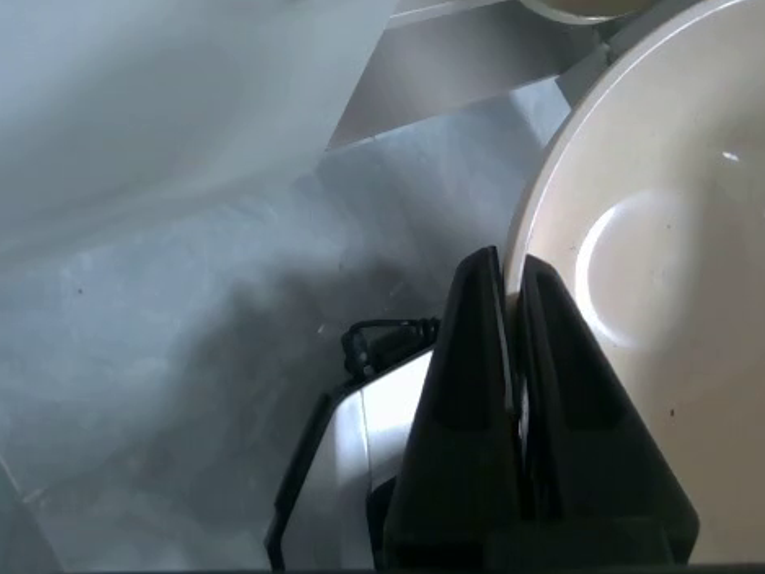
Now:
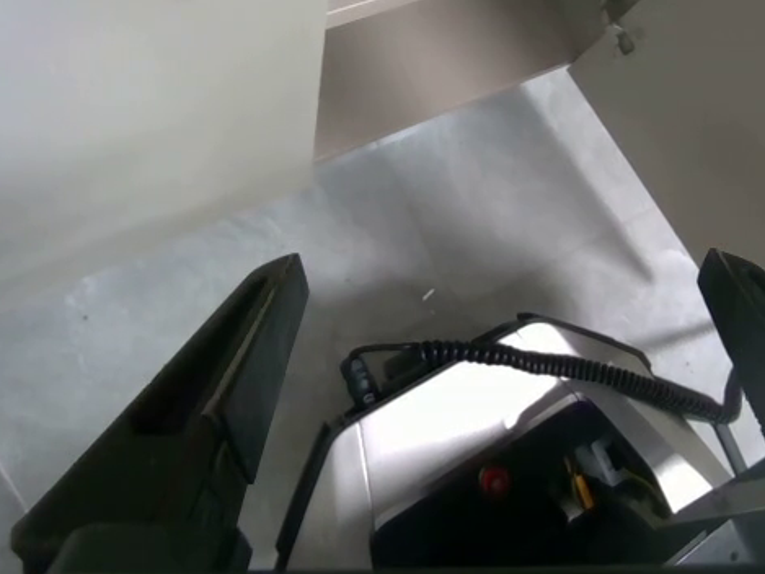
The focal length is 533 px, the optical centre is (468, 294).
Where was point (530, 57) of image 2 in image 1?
[523, 69]
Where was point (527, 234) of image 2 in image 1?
[508, 231]
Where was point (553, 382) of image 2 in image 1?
hidden
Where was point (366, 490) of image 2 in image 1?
[365, 455]
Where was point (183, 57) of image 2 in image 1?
[273, 55]
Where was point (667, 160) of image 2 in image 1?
hidden
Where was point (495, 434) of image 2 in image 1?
hidden
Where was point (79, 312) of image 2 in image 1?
[74, 285]
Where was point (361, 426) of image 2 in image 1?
[362, 395]
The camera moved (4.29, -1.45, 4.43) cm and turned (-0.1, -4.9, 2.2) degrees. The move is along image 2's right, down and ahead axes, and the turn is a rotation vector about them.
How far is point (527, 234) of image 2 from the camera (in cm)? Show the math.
In image 1: (508, 231)
Lens distortion: small
With the camera's turn undone = (508, 231) rotated by (0.1, 4.9, -2.2) degrees = (552, 227)
Shift in x = 552 - 527 = 25 px
Pixels from centre = 552 - 468 = 84 px
Depth = (focal length * move right - pixels from centre * move ahead) / shift = (533 * 4.29 - 84 * 4.43) / 25 = (2286.57 - 372.12) / 25 = 1914.45 / 25 = 76.6 cm
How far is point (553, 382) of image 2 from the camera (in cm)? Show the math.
In image 1: hidden, so can't triangulate
Depth: about 54.0 cm
